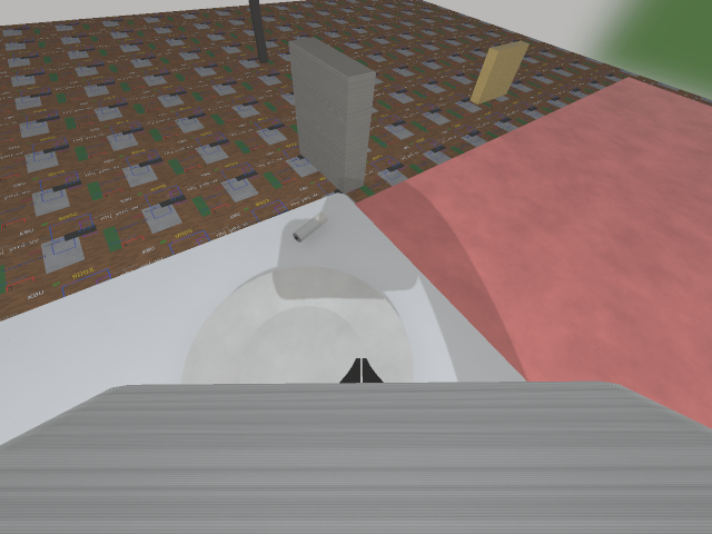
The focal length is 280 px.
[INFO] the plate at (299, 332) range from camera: 27.7 cm.
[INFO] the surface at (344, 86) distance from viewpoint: 108.3 cm.
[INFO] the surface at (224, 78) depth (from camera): 222.7 cm.
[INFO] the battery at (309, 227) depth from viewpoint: 35.0 cm.
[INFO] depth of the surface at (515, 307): 31.6 cm.
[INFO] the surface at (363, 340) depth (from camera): 27.5 cm.
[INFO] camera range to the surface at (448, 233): 37.9 cm.
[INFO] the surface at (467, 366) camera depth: 27.2 cm.
